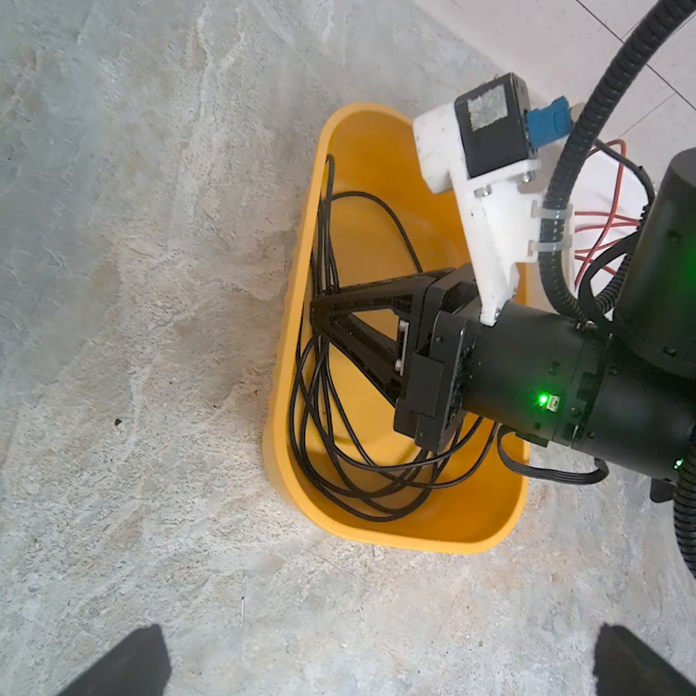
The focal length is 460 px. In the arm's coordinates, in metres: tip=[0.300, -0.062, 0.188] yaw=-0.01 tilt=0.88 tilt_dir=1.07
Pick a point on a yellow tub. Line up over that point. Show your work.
Yellow tub: at (468, 516)
Spot straight below the gripper: (207, 580)
Gap right in the picture ≈ 0.147 m
Gap up in the picture ≈ 0.030 m
Picture right, in the arm's axes = (cos(yaw), sin(yaw)) = (cos(-0.01), sin(-0.01)) = (1.000, -0.010)
Picture up, in the arm's axes = (-sin(yaw), cos(yaw)) = (0.010, 1.000)
Move = gap right × picture right + gap up × picture up = 0.147 × (1.000, -0.010) + 0.030 × (0.010, 1.000) = (0.147, 0.029) m
New position = tip + move = (0.300, -0.062) + (0.147, 0.029) = (0.447, -0.033) m
Distance to move = √(0.147² + 0.029²) = 0.150 m
Lined up to begin with (within 0.02 m)? 0.150 ≥ 0.02, so no
